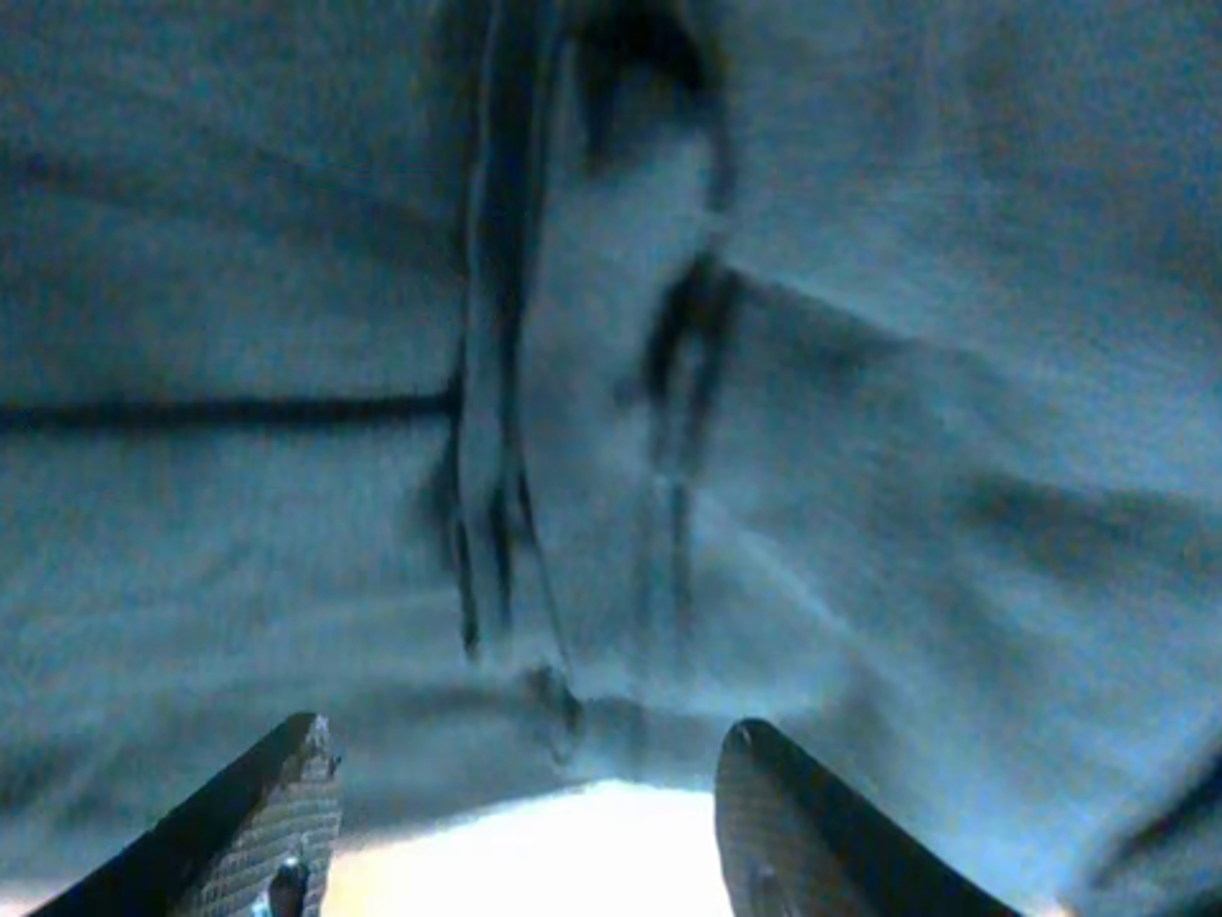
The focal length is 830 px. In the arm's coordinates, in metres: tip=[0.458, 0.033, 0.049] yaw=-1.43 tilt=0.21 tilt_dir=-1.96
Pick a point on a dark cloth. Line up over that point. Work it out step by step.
Dark cloth: at (92, 253)
Spot straight below the gripper: (482, 565)
Gap right in the picture ≈ -0.046 m
Gap up in the picture ≈ 0.049 m
Picture right, in the arm's axes = (cos(yaw), sin(yaw)) = (cos(-1.43), sin(-1.43)) = (0.140, -0.990)
Picture up, in the arm's axes = (-sin(yaw), cos(yaw)) = (0.990, 0.140)
Move = gap right × picture right + gap up × picture up = -0.046 × (0.140, -0.990) + 0.049 × (0.990, 0.140) = (0.042, 0.052) m
New position = tip + move = (0.458, 0.033) + (0.042, 0.052) = (0.500, 0.085) m
Length of the move = √(0.042² + 0.052²) = 0.067 m
Lined up before moving (within 0.02 m)? 0.067 ≥ 0.02, so no
